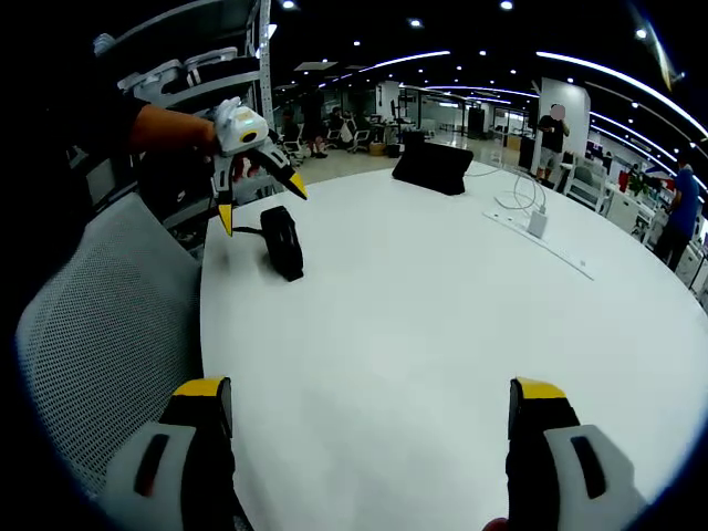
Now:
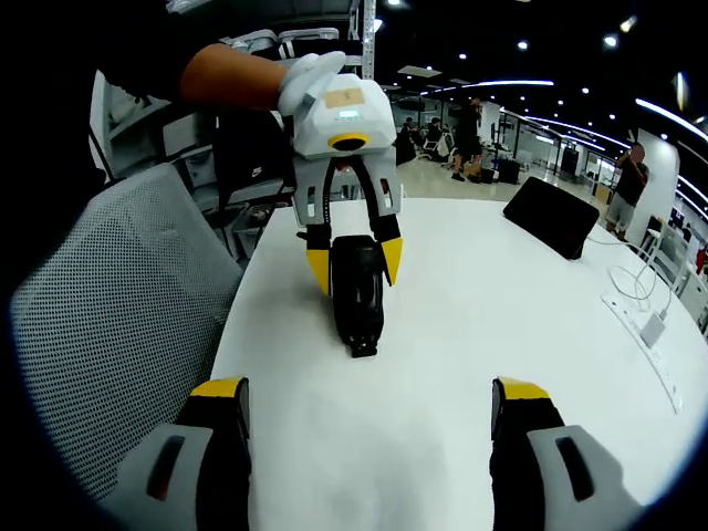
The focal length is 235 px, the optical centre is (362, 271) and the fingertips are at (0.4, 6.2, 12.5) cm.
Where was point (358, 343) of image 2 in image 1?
[289, 273]
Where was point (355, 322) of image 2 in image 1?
[283, 258]
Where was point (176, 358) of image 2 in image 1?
[160, 345]
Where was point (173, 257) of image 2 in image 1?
[148, 266]
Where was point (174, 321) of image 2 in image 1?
[154, 315]
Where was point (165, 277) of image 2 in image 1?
[142, 283]
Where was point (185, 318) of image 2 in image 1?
[162, 311]
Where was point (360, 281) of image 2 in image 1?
[281, 228]
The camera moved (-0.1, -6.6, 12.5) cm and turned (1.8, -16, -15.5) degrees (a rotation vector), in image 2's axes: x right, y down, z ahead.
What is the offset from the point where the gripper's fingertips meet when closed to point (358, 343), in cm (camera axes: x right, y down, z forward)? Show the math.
Match in image 1: (289, 273)
Lens distortion: small
With the camera's turn undone = (289, 273) rotated by (-1.8, 16, 15.5) degrees = (357, 270)
Disparity in y = 270 - 343 = -73 px
Pixels from centre = 270 - 271 = -1 px
Depth = (focal length · move down - pixels from centre · move ahead) / disparity = (235 · (-6.6) - (-1) · 12.5) / (-73) = (-1551 - (-12.5)) / (-73) = -1538.5 / (-73) = 21.1 cm
Right of the camera = (x - centre x) · depth / focal length = (358 - 362) · 21.1 / 235 = -0.4 cm
Down from the camera = (y - centre y) · depth / focal length = (343 - 271) · 21.1 / 235 = 6.5 cm
Offset = (right, down, depth) - fingertips = (-0.4, 6.5, 21.1) - (0.4, 6.2, 12.5) = (-0.8, 0.3, 8.6) cm
Between the fingers? no
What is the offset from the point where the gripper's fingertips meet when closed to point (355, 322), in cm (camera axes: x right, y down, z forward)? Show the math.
Match in image 1: (283, 258)
Lens distortion: small
With the camera's turn undone = (283, 258) rotated by (-1.8, 16, 15.5) degrees = (356, 255)
Disparity in y = 255 - 322 = -67 px
Pixels from centre = 255 - 271 = -16 px
Depth = (focal length · move down - pixels from centre · move ahead) / disparity = (235 · (-6.6) - (-16) · 12.5) / (-67) = (-1551 - (-200)) / (-67) = -1351 / (-67) = 20.2 cm
Right of the camera = (x - centre x) · depth / focal length = (355 - 362) · 20.2 / 235 = -0.6 cm
Down from the camera = (y - centre y) · depth / focal length = (322 - 271) · 20.2 / 235 = 4.4 cm
Offset = (right, down, depth) - fingertips = (-0.6, 4.4, 20.2) - (0.4, 6.2, 12.5) = (-1.0, -1.8, 7.7) cm
Between the fingers? no
